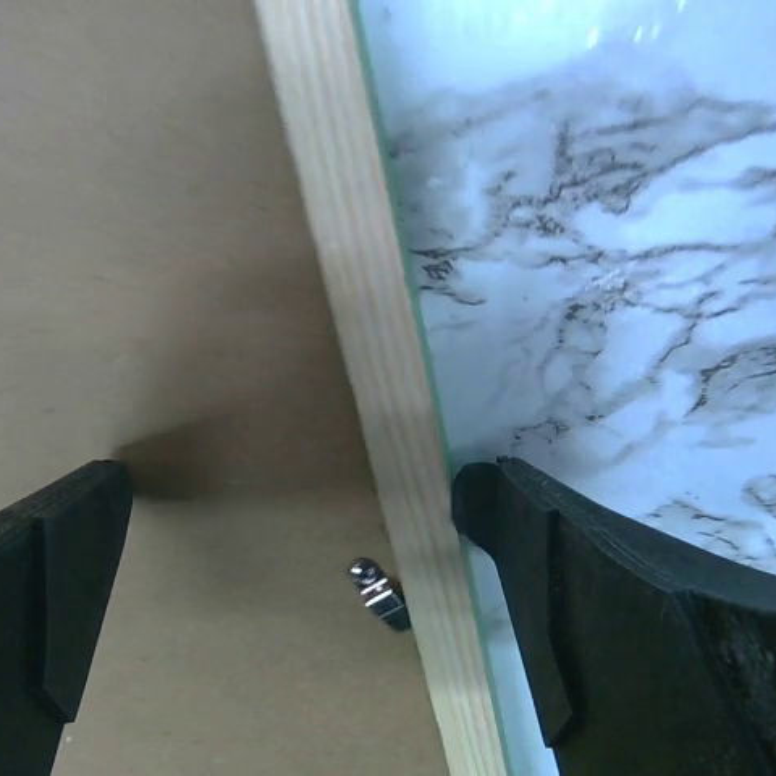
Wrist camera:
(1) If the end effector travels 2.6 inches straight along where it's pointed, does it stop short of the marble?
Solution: nope
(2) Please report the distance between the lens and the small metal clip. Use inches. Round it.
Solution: 6
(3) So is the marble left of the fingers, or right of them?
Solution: right
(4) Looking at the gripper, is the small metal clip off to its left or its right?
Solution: right
